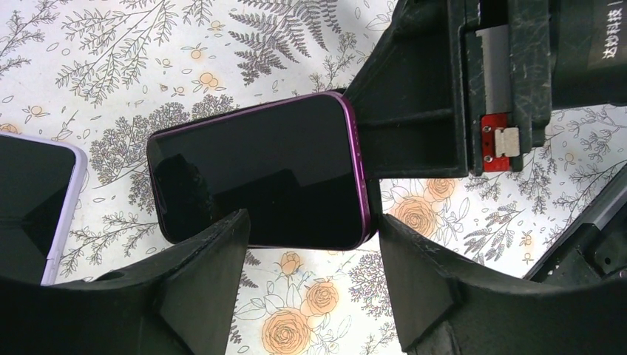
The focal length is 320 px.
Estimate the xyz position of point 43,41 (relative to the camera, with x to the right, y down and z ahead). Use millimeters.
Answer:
(-230, -118, 268)

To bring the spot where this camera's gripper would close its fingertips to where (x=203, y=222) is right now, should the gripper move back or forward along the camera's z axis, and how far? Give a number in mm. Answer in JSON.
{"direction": "forward", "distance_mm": 23}

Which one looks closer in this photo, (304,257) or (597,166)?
(304,257)

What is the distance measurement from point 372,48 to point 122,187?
254 millimetres

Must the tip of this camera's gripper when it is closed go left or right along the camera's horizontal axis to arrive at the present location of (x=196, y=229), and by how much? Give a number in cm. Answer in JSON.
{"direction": "left", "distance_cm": 6.3}

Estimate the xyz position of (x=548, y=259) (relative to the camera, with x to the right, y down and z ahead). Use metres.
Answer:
(0.217, 0.074, 0.293)

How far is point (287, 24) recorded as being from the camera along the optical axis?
0.295 m

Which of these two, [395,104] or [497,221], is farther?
[497,221]

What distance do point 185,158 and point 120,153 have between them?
4.93 inches

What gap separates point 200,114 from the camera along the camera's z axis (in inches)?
10.82

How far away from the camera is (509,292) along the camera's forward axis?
5.2cm

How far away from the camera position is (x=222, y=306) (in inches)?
4.53

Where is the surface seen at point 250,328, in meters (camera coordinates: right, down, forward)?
(-0.053, 0.119, 0.257)

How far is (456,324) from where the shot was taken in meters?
0.068

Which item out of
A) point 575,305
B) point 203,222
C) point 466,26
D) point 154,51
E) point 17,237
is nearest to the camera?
point 575,305

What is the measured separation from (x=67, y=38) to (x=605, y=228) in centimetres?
52.0

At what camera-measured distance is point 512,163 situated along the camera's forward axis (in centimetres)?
11.0

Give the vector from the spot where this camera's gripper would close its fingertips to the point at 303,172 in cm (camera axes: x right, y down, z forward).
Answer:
(-0.3, -2.2, -0.7)

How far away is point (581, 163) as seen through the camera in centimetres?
31.1

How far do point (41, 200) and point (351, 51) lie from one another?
0.286m

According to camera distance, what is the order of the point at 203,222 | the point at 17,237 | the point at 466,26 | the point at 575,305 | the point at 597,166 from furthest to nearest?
the point at 597,166
the point at 17,237
the point at 203,222
the point at 466,26
the point at 575,305

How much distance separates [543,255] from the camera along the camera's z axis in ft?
0.963

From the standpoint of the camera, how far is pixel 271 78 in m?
0.286

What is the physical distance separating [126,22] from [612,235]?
0.487m

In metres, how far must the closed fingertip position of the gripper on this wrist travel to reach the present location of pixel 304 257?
0.129

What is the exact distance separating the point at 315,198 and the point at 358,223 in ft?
0.072

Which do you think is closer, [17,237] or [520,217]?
[17,237]
